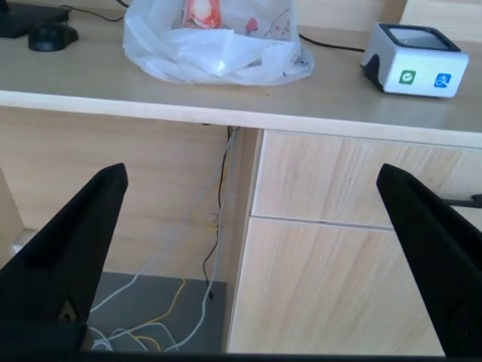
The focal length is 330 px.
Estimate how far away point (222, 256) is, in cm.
114.3
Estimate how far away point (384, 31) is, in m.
0.430
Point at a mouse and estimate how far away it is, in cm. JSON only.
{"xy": [53, 35], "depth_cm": 46.4}
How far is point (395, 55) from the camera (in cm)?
39.4
